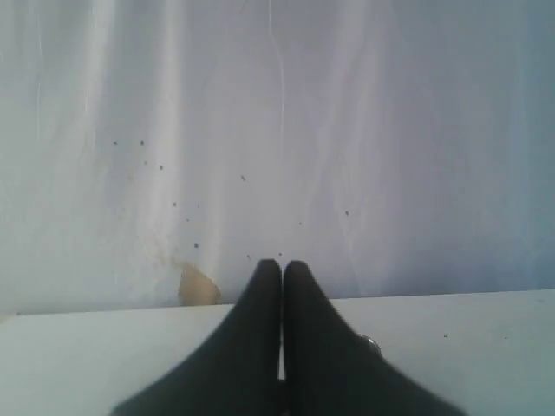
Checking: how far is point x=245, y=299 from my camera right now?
Around 9.6 cm.
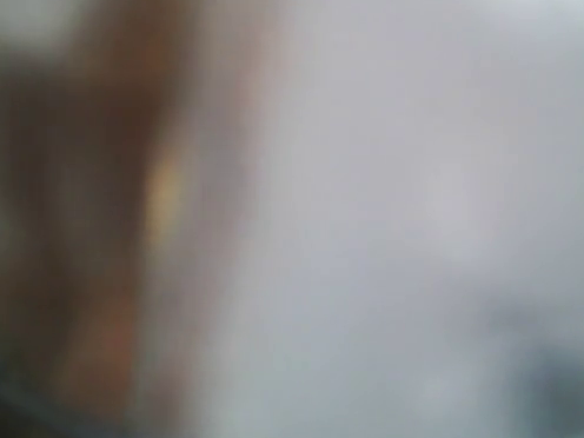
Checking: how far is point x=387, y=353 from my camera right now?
Around 10.7 cm.
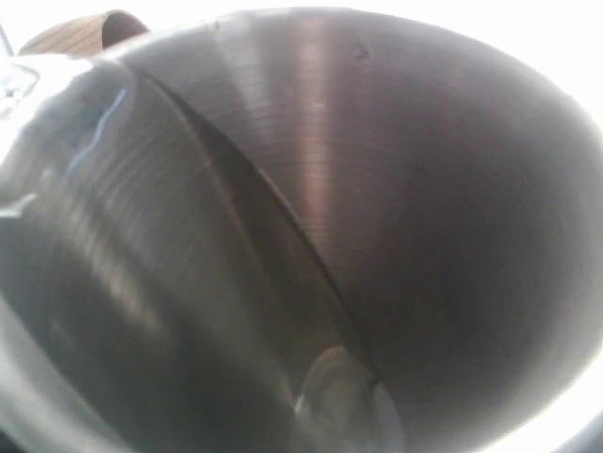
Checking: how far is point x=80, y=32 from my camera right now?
Around 25.9 cm.
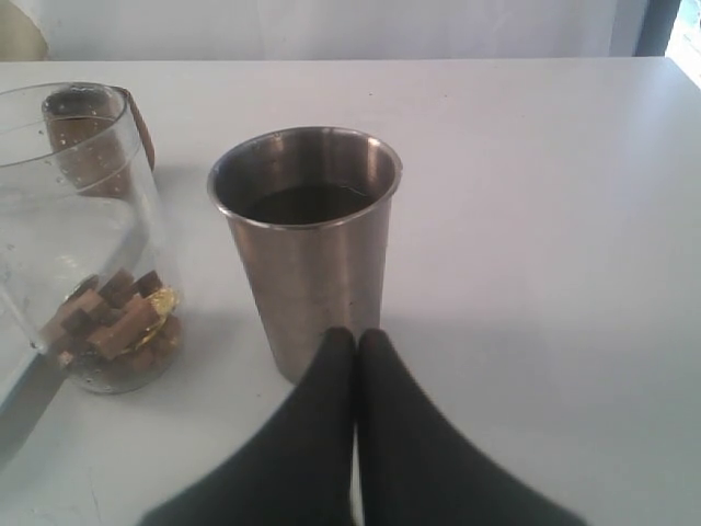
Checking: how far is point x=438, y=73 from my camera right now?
Around 65.2 cm.
